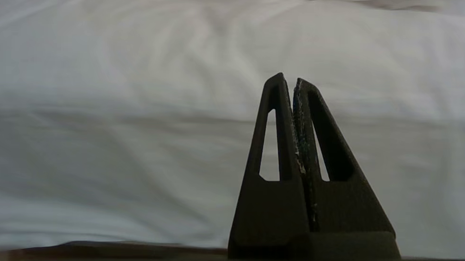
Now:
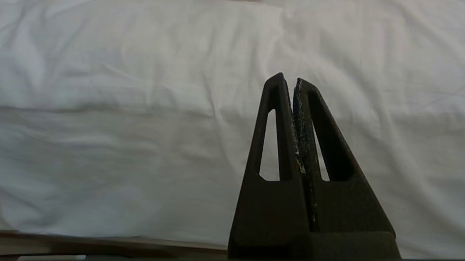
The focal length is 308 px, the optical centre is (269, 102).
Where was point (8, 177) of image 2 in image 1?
[191, 190]
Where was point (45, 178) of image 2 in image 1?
[231, 190]
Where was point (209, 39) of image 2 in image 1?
[423, 49]
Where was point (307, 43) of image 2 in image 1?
out of view
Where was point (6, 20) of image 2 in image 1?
[206, 32]
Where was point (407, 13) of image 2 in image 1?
out of view
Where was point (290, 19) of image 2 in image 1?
out of view
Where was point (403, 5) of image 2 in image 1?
out of view
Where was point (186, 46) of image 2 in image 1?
[405, 57]
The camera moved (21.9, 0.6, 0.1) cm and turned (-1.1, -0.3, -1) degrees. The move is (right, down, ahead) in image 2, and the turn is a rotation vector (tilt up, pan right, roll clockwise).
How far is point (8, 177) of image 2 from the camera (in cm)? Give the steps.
Same point in image 1: (191, 190)
Lens distortion: small
With the camera's turn undone = (191, 190) rotated by (1.1, 0.3, 1) degrees = (192, 182)
Shift in x = 192 - 8 = 184 px
Pixels from centre = 192 - 269 = -77 px
Depth = (focal length * move right - pixels from centre * move ahead) / shift = (308 * 21.9 - (-77) * 0.1) / 184 = (6745.2 - (-7.7)) / 184 = 6752.9 / 184 = 36.7 cm
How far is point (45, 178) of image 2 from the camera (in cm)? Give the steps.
Same point in image 1: (231, 190)
Lens distortion: small
With the camera's turn undone = (231, 190) rotated by (1.1, 0.3, 1) degrees = (231, 183)
Shift in x = 231 - 45 = 186 px
Pixels from centre = 231 - 269 = -38 px
Depth = (focal length * move right - pixels from centre * move ahead) / shift = (308 * 21.9 - (-38) * 0.1) / 186 = (6745.2 - (-3.8)) / 186 = 6749 / 186 = 36.3 cm
